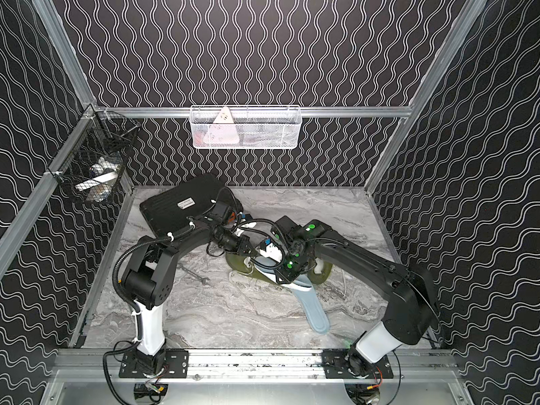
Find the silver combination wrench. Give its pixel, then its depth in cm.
(205, 280), 93.1 cm
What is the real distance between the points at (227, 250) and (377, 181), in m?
0.837
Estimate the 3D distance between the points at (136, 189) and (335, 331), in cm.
104.5
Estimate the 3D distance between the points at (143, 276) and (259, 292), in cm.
49.6
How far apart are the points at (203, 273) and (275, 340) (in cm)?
34.3
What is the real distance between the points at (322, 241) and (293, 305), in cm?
40.0
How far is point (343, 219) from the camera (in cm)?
111.2
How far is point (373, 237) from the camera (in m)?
1.065
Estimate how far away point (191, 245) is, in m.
0.627
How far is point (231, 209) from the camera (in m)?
0.817
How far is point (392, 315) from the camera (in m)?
0.465
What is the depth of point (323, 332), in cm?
81.5
